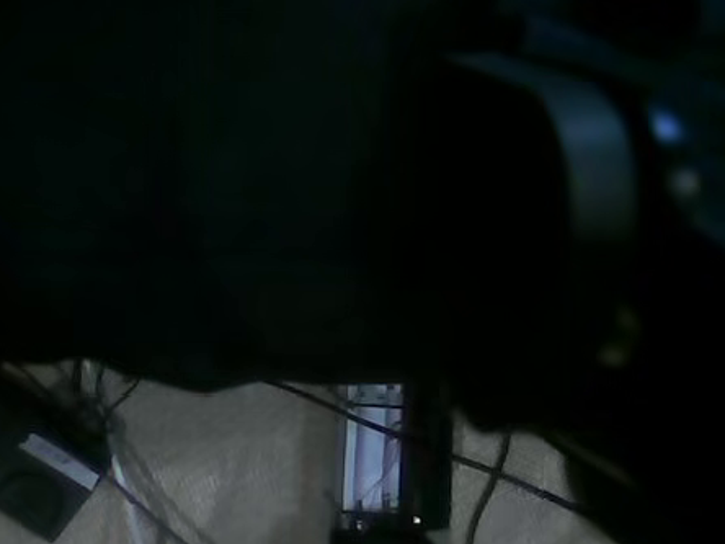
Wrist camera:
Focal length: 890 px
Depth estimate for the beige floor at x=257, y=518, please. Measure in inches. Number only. 38.7
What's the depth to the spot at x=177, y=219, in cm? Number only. 17.4
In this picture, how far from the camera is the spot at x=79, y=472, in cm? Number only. 90.5
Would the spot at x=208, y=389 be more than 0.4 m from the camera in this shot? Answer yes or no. no
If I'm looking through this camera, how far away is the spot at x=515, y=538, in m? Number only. 1.081
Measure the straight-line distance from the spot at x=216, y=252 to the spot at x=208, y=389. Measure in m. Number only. 0.030
